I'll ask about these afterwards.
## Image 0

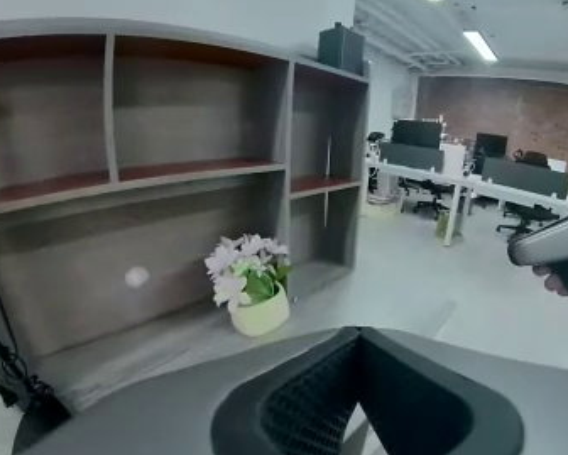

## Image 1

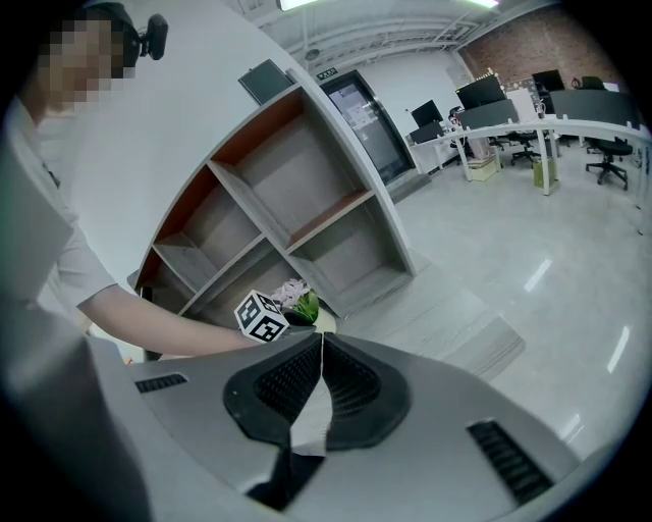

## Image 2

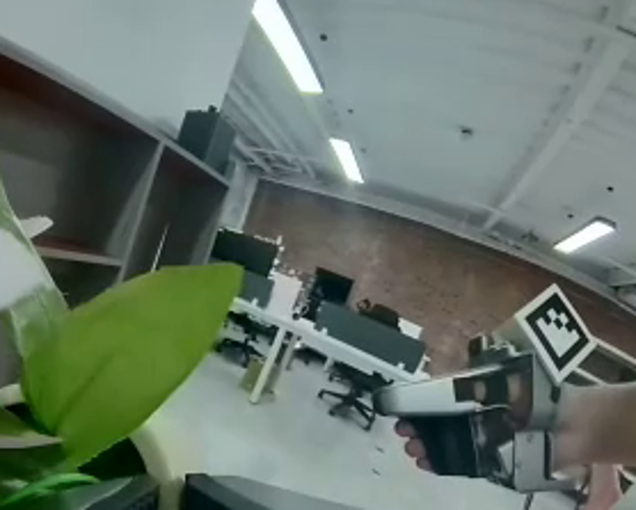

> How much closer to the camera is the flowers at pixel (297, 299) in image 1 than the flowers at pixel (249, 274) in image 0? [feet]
0.3
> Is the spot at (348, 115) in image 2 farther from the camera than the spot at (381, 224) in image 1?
Yes.
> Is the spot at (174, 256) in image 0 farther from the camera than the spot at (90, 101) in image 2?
Yes.
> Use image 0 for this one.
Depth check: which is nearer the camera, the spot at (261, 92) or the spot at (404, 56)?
spot at (261, 92)
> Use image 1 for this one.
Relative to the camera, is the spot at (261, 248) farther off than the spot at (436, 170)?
No.
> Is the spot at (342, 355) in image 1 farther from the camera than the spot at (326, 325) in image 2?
No.
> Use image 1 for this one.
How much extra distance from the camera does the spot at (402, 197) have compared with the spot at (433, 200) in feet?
2.2
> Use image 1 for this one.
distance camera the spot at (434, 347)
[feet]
0.8
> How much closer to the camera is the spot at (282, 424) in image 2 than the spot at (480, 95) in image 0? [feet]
3.0
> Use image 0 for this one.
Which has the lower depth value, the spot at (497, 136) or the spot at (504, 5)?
spot at (504, 5)
